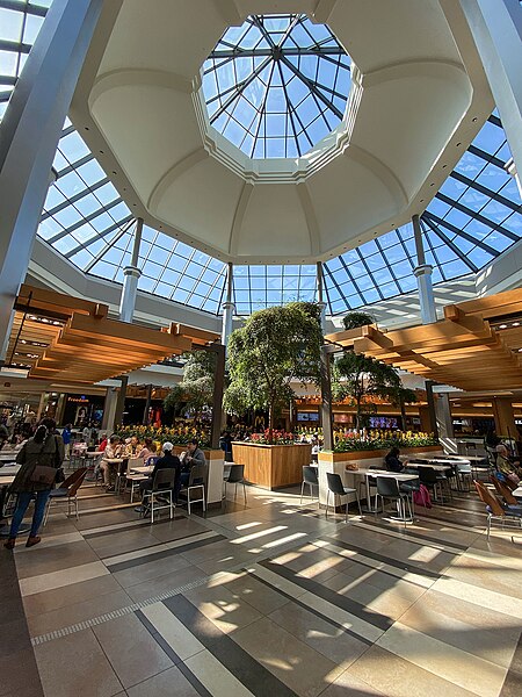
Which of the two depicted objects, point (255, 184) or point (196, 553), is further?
point (255, 184)

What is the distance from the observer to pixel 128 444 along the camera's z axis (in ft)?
25.5

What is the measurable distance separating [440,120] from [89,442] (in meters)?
18.2

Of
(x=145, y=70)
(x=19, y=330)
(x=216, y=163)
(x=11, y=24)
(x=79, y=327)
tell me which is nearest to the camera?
(x=79, y=327)

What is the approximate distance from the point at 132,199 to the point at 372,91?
978 centimetres

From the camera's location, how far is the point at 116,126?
10.5 m

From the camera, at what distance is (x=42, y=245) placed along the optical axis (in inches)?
486

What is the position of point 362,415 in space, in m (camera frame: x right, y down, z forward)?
(4.54, 2.99, 13.69)

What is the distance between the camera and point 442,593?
3119mm

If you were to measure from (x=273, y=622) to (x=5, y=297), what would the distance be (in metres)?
4.03

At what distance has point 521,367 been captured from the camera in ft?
24.2

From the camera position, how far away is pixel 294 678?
6.58ft

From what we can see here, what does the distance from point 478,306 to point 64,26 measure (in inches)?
268

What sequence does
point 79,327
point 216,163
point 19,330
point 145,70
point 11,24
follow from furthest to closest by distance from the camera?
point 216,163
point 145,70
point 11,24
point 19,330
point 79,327

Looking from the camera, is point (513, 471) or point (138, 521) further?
point (513, 471)

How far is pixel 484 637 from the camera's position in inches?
97.3

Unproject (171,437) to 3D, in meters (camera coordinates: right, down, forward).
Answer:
(-2.70, 2.67, 9.20)

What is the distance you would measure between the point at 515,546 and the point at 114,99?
14.8 metres

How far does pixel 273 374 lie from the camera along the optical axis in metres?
8.70

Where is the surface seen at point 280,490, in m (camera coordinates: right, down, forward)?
(0.50, 3.71, 7.97)

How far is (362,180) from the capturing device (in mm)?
13602

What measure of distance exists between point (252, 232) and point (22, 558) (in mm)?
16254

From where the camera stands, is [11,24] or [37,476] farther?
[11,24]
